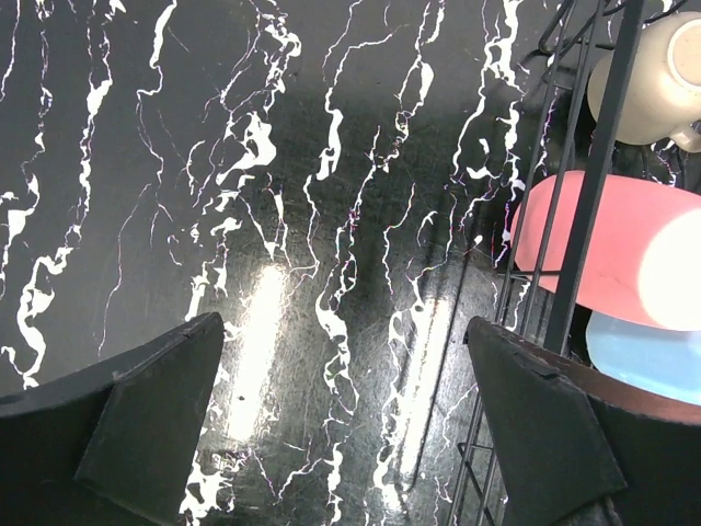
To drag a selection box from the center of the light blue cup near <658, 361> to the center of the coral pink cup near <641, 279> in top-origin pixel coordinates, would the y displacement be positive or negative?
negative
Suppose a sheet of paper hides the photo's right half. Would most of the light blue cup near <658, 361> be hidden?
yes
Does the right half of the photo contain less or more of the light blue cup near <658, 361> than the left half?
more
